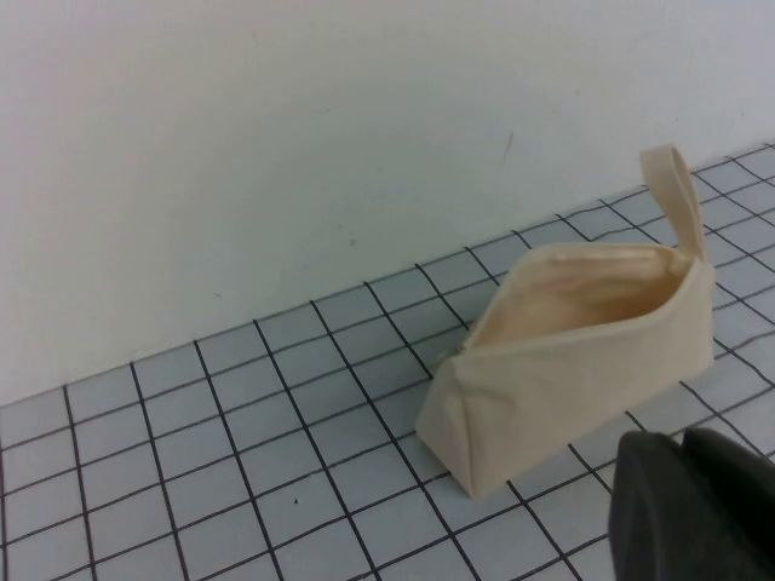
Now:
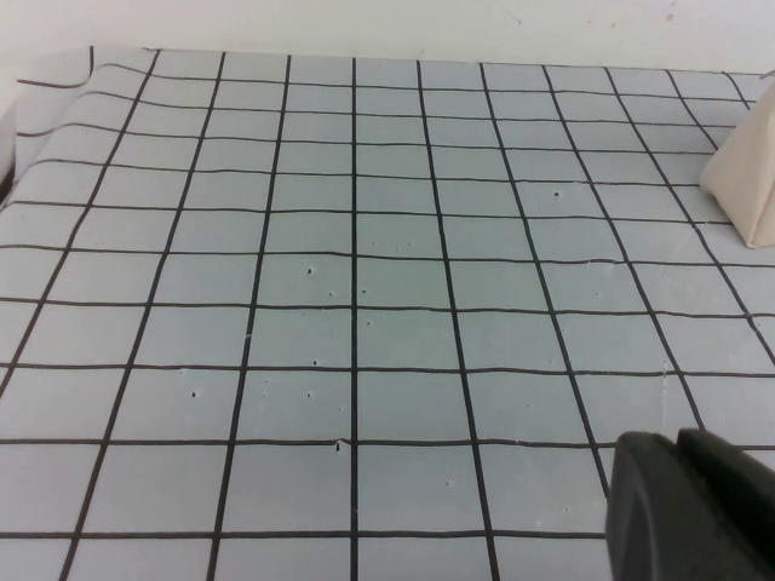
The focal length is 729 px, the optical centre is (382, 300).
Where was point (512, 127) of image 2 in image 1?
[242, 418]
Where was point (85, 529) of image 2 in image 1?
out of view
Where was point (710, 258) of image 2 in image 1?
[443, 528]
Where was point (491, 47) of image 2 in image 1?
[200, 323]
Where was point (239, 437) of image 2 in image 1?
out of view
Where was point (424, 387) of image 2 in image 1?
out of view
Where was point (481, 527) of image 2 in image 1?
out of view
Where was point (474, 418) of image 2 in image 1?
out of view
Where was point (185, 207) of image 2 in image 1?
out of view
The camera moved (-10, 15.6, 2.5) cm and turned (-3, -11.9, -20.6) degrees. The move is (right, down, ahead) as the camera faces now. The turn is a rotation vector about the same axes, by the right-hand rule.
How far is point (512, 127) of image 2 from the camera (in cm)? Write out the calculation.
Same point in image 1: (242, 418)
Lens distortion: small
With the camera's turn undone = (242, 418) rotated by (3, 11.9, 20.6) degrees = (368, 349)
Parallax in y = 349 - 127 = 222 px
Pixels from centre = 349 - 300 = 49 px
Depth = (focal length * move down - pixels from centre * move ahead) / parallax = (729 * 15.6 - 49 * 2.5) / 222 = (11372.4 - 122.5) / 222 = 11249.9 / 222 = 50.7 cm
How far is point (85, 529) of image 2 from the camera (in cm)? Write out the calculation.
Same point in image 1: out of view, so can't triangulate
Depth by eye: about 26.0 cm
